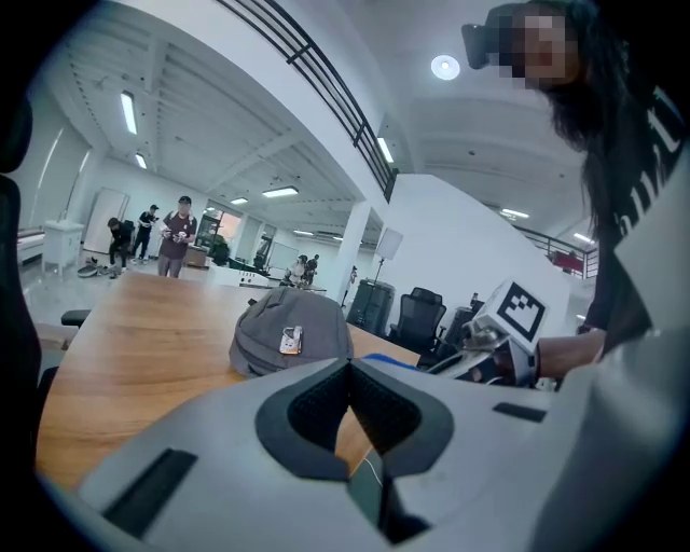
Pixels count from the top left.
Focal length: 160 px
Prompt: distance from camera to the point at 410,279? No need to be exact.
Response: 3.1 m.

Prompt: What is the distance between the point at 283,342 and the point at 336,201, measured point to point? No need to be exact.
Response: 3.8 m.

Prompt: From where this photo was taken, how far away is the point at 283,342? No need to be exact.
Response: 0.3 m.

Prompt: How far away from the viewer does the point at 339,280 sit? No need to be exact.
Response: 2.7 m.

